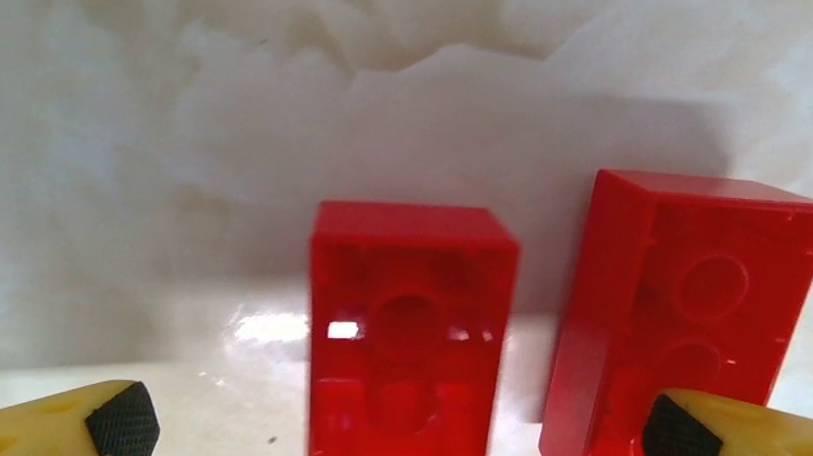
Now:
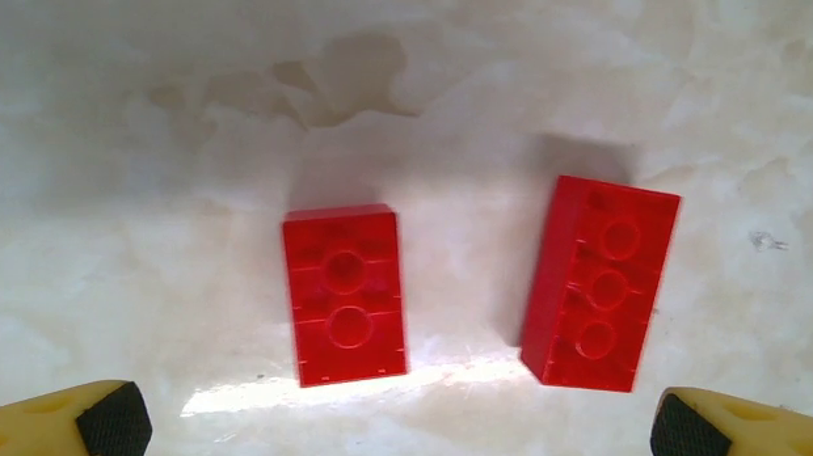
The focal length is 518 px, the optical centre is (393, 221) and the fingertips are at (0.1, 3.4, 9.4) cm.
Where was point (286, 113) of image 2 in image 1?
[319, 44]
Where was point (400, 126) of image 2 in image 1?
[512, 73]
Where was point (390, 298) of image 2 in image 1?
[476, 371]
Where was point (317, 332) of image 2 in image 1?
[346, 411]
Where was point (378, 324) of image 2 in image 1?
[445, 407]
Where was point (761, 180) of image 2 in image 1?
out of view
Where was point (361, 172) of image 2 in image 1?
[440, 149]
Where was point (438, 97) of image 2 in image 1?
[583, 24]
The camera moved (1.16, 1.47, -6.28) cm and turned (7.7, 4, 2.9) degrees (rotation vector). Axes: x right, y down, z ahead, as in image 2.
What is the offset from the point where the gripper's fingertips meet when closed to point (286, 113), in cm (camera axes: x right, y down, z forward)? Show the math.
In image 1: (319, 44)
Lens distortion: small
Without the rotation = (319, 44) rotated by (-7.7, -4, -2.9) degrees = (278, 122)
Parallax in y = 122 − 113 = 9 px, too small to triangulate
Depth by eye ≈ 15.4 cm
Right of the camera = (x − centre x) × depth / focal length = (286 − 393) × 15.4 / 518 = -3.2 cm
Down from the camera = (y − centre y) × depth / focal length = (113 − 221) × 15.4 / 518 = -3.2 cm
Offset = (right, down, depth) − fingertips = (-3.2, -3.2, 15.4) − (0.1, 3.4, 9.4) = (-3.3, -6.6, 6.0) cm
Is that point where the fingertips would close? no
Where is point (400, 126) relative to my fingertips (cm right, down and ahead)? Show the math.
In image 1: (512, 73)
Lens distortion: small
Without the rotation = (512, 73) rotated by (-7.7, -4, -2.9) degrees = (466, 143)
Parallax in x = 466 − 400 = 66 px
Pixels from centre = 466 − 393 = 73 px
Depth = (focal length × move right − pixels from centre × move ahead) / parallax = (518 × 1.16 − 73 × (-6.28)) / 66 = (600.88 − (-458.44)) / 66 = 1059.32 / 66 = 16.1 cm
Right of the camera = (x − centre x) × depth / focal length = (400 − 393) × 16.1 / 518 = 0.2 cm
Down from the camera = (y − centre y) × depth / focal length = (126 − 221) × 16.1 / 518 = -3.0 cm
Offset = (right, down, depth) − fingertips = (0.2, -3.0, 16.1) − (0.1, 3.4, 9.4) = (0.1, -6.4, 6.7) cm
Is that point where the fingertips would close? no
